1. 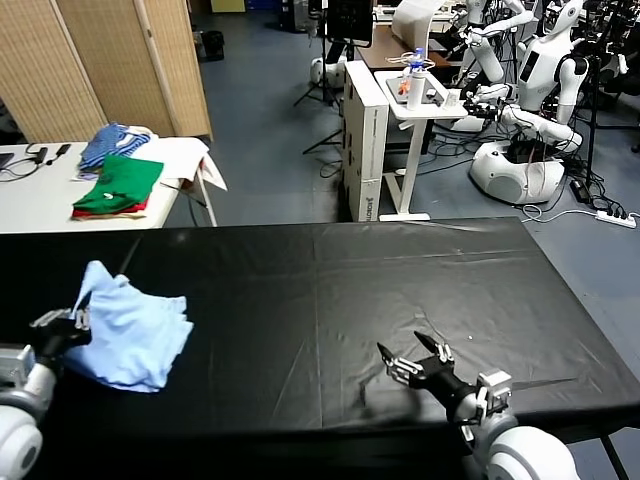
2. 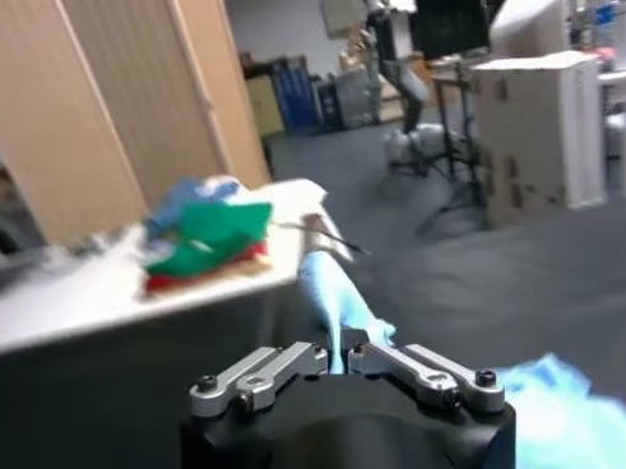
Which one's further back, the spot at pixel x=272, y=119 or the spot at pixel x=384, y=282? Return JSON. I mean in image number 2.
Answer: {"answer": "spot at pixel x=272, y=119"}
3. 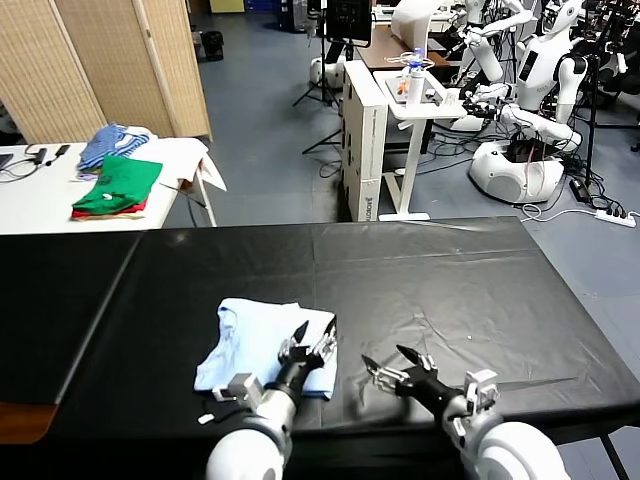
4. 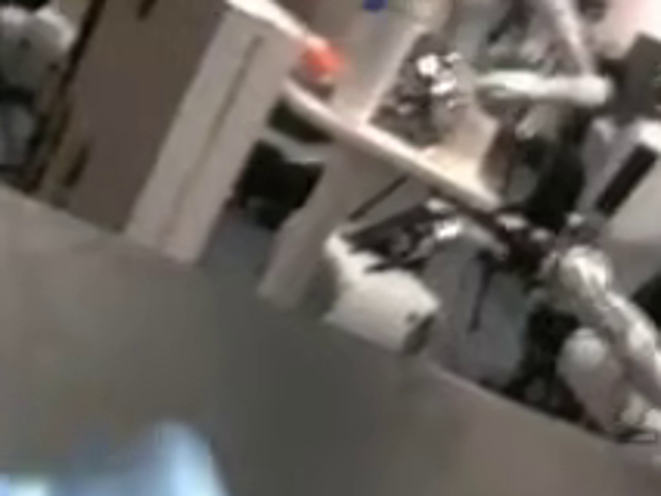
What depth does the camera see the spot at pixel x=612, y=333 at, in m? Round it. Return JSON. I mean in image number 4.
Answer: {"answer_m": 1.9}
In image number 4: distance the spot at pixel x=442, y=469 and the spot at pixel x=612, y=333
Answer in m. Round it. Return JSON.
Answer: {"answer_m": 1.4}
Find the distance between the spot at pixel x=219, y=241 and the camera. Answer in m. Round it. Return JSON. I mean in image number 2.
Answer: {"answer_m": 0.7}
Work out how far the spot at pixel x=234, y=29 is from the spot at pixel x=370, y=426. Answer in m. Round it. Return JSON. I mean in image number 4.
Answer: {"answer_m": 0.8}
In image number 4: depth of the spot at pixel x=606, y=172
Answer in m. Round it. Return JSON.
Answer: {"answer_m": 2.2}
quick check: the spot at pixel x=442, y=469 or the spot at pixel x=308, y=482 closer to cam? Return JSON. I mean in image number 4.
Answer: {"answer": "spot at pixel x=308, y=482"}
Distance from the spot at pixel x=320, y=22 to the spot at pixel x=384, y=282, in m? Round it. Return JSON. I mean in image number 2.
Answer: {"answer_m": 6.8}
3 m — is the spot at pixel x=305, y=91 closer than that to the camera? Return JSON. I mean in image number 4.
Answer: {"answer": true}
